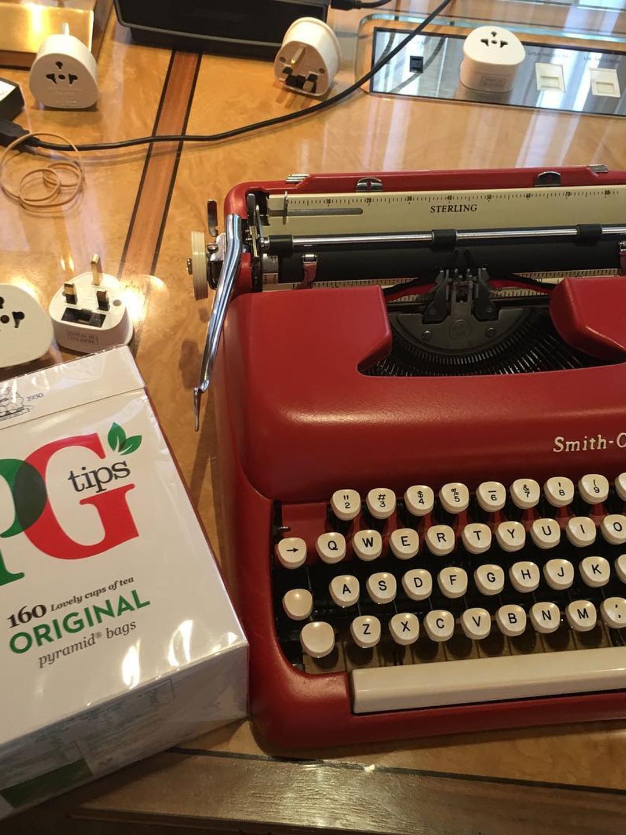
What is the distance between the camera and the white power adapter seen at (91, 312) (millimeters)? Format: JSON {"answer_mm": 692}
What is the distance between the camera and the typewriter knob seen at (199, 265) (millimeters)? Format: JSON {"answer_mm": 634}
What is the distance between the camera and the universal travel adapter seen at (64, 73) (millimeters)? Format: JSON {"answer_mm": 800}
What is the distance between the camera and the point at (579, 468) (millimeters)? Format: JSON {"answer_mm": 605}
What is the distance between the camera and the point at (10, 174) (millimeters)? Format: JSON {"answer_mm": 791}
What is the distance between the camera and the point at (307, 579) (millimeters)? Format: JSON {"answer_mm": 591}
